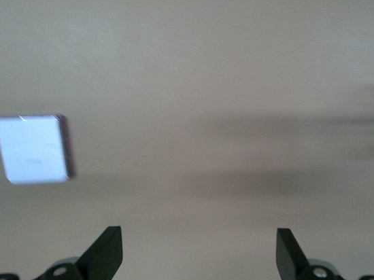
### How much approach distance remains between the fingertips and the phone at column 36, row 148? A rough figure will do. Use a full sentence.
Along the gripper's pointing direction, the phone at column 36, row 148 lies ahead of the fingertips by 7 inches.

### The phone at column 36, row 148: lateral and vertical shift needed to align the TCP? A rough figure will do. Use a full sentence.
Depth aside, aligning with the phone at column 36, row 148 needs a move of 9 inches to the left and 1 inch up.

